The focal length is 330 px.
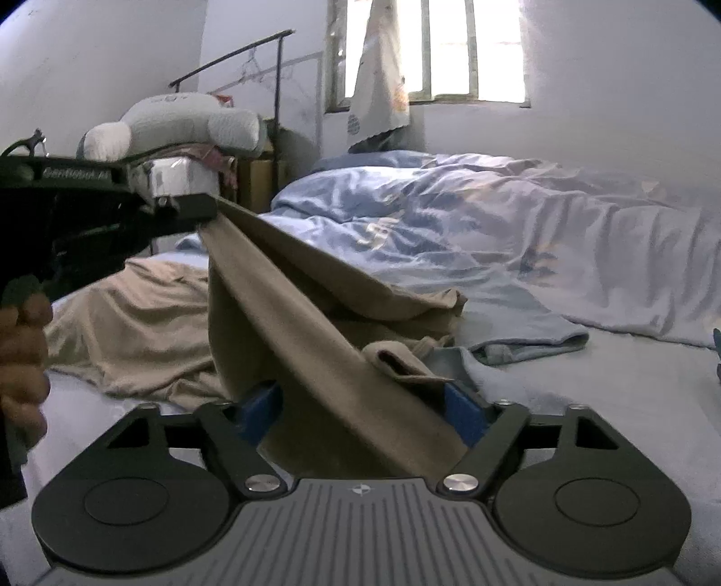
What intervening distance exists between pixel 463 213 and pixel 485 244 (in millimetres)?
114

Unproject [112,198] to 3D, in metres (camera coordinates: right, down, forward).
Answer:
(-0.113, -0.049, 0.118)

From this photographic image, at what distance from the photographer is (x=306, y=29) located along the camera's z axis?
4.260 ft

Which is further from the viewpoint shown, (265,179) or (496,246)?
(265,179)

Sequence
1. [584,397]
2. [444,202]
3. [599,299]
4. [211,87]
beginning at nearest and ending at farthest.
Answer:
[584,397] → [599,299] → [444,202] → [211,87]

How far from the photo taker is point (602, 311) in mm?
466

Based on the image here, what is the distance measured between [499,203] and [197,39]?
2.373 m

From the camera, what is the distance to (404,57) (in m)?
1.174

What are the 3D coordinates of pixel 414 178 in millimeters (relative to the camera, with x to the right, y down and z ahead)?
(153, -355, 888)

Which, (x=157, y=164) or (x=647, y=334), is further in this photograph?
(x=157, y=164)

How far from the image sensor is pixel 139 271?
1.270ft

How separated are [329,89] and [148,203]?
158.7 centimetres

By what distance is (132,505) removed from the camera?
0.043 metres

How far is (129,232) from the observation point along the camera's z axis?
0.504 ft

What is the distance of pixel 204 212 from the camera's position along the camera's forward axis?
0.173 metres

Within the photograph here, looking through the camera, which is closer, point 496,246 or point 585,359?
point 585,359

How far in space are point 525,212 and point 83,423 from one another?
0.856m

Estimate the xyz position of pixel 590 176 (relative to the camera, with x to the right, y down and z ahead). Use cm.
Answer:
(69.6, -38.8, 78.8)

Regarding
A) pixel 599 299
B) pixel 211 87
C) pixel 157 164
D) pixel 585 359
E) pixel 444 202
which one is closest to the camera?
pixel 585 359

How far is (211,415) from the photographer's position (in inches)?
3.17

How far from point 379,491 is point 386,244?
0.719 metres

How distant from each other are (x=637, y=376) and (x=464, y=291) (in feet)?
0.962

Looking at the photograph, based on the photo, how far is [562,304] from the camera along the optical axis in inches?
19.36
